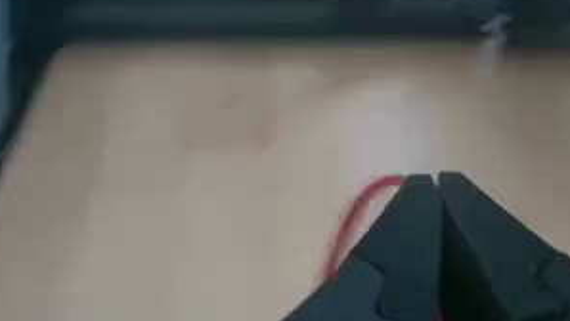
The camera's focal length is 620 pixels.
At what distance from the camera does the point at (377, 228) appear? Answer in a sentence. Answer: In this image, the depth of the point at (377, 228) is roughly 8.6 cm.
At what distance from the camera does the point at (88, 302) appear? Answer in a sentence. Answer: In this image, the depth of the point at (88, 302) is roughly 28.2 cm.
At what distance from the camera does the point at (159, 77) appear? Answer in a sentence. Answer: In this image, the depth of the point at (159, 77) is roughly 40.5 cm.
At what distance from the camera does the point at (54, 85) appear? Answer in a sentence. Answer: In this image, the depth of the point at (54, 85) is roughly 40.0 cm.
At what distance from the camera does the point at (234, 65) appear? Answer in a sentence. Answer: In this image, the depth of the point at (234, 65) is roughly 41.5 cm.
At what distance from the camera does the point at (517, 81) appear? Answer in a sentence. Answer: In this image, the depth of the point at (517, 81) is roughly 40.3 cm.
